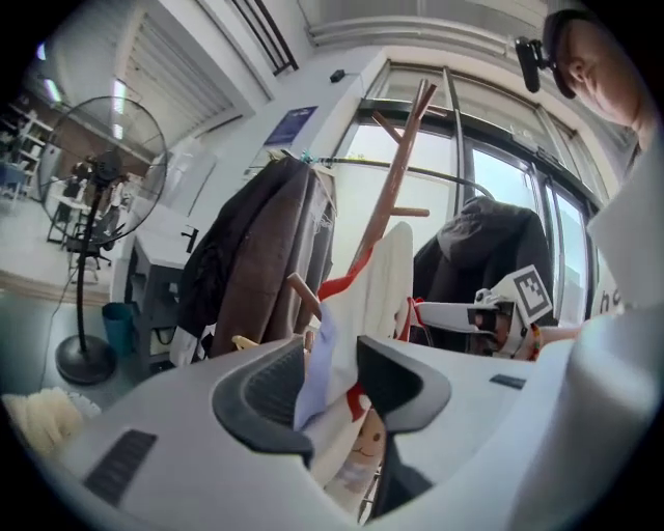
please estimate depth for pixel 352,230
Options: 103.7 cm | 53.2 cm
103.7 cm
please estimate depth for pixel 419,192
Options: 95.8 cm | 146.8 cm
95.8 cm
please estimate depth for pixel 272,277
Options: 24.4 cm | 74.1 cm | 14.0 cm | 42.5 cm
42.5 cm
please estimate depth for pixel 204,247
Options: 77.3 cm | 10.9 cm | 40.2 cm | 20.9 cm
40.2 cm
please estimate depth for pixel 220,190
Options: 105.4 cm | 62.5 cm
105.4 cm
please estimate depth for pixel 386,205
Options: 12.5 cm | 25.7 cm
25.7 cm
